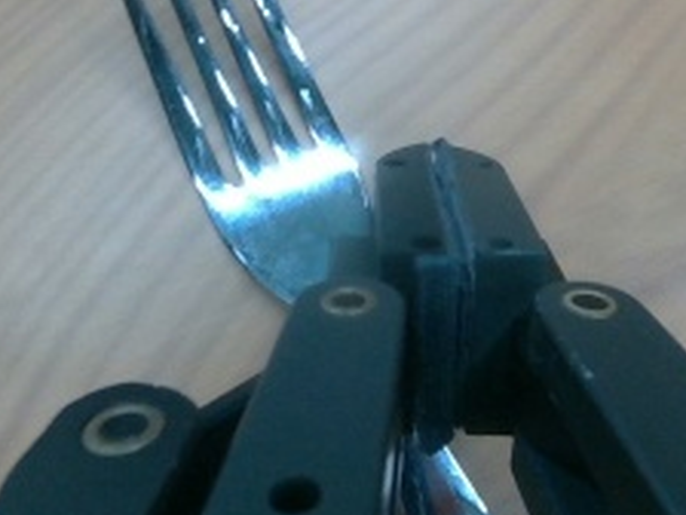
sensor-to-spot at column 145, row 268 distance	104 millimeters
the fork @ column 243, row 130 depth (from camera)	107 millimeters
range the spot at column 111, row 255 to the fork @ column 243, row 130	28 millimeters
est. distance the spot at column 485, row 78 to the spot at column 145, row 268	63 millimeters
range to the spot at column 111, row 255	104 millimeters
